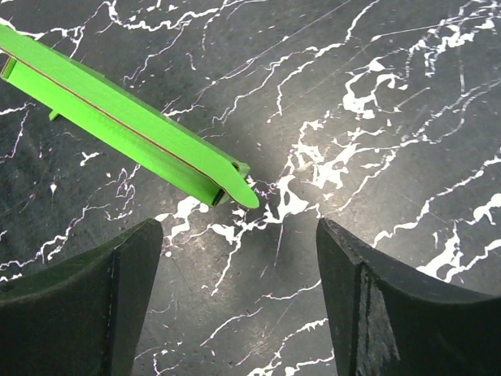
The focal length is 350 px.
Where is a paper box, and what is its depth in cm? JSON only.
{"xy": [113, 116], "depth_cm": 15.1}
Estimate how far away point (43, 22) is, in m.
0.253
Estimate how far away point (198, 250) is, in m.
0.255
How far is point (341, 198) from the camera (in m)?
0.250
